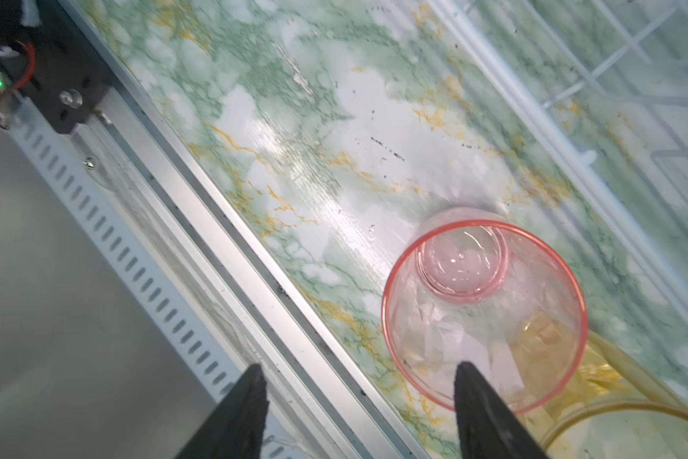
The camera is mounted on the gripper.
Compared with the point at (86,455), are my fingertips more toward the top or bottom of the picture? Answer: Top.
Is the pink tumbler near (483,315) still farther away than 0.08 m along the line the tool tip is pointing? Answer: Yes
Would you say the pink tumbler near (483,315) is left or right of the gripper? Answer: Right.
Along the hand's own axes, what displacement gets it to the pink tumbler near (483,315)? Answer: Right: 0.088 m, down: 0.088 m, forward: 0.107 m.
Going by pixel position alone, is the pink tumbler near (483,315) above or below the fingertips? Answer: Above.
